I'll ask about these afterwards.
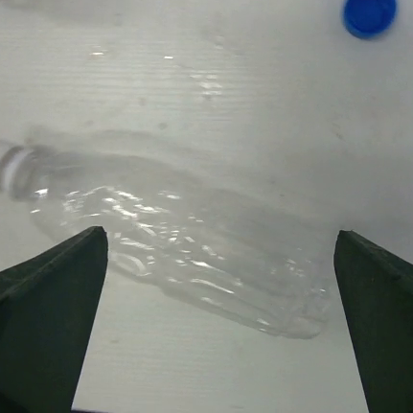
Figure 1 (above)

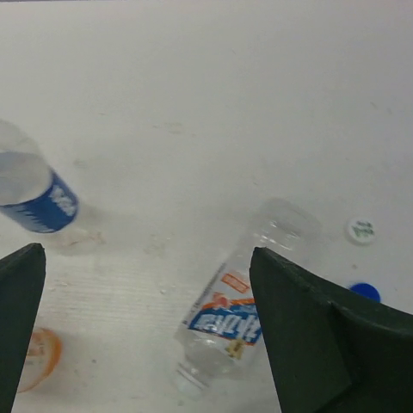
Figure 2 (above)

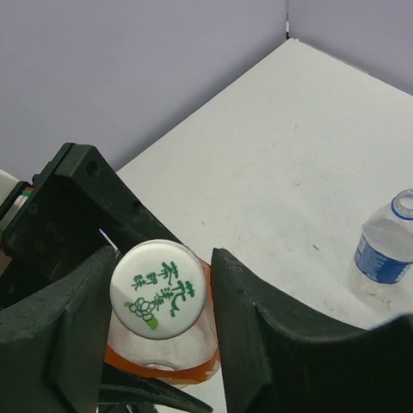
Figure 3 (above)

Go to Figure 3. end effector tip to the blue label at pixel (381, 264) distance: 40 cm.
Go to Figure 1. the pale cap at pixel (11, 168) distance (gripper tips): 19 cm.
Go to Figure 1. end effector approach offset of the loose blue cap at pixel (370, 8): 15 cm.
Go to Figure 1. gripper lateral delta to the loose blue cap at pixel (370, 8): Right 9 cm.
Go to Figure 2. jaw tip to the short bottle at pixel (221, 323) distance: 19 cm.
